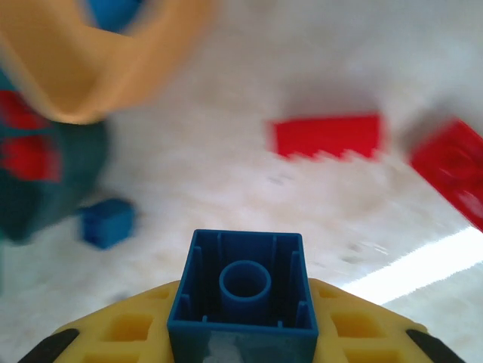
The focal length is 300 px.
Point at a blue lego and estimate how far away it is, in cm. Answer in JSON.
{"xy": [242, 304], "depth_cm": 7.4}
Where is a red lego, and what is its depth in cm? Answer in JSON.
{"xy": [334, 135], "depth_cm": 16.4}
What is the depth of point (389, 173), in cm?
18.5
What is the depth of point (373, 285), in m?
0.21
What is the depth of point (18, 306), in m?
0.46
